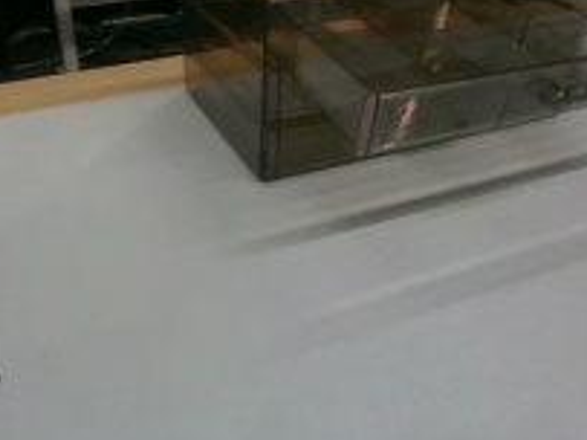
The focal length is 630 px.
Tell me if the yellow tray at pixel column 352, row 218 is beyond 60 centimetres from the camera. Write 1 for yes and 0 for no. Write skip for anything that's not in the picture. skip
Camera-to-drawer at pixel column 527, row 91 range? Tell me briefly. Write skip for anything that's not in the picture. Its depth is about 30 centimetres.
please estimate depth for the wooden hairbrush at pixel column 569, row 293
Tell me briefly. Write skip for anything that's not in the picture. skip
